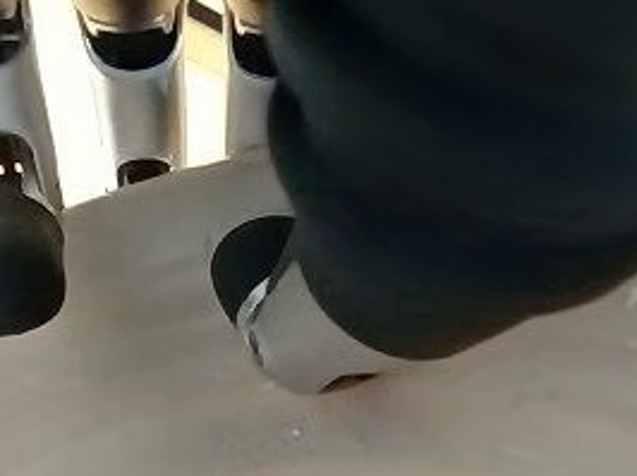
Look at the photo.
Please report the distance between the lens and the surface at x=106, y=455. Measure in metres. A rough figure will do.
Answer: around 0.12 m
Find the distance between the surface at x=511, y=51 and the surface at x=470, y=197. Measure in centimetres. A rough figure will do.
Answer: around 1 cm
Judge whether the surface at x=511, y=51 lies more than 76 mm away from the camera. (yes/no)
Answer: no
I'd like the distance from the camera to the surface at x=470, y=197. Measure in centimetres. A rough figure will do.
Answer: around 7 cm
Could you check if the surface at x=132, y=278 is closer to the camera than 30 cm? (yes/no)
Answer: yes
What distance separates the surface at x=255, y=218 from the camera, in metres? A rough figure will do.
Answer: around 0.12 m
